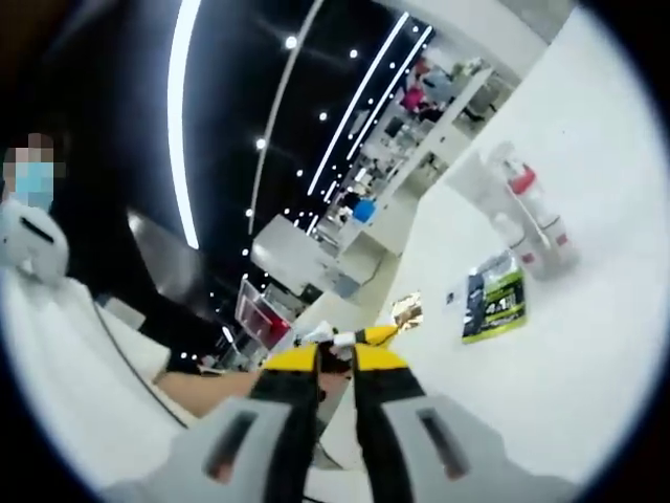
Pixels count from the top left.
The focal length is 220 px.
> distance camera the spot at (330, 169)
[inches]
212.3
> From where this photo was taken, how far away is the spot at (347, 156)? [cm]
544.2
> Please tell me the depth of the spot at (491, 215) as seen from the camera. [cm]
21.0
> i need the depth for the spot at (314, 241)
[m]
5.007
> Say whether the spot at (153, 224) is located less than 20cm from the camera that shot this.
No
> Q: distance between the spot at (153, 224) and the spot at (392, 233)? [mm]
2847
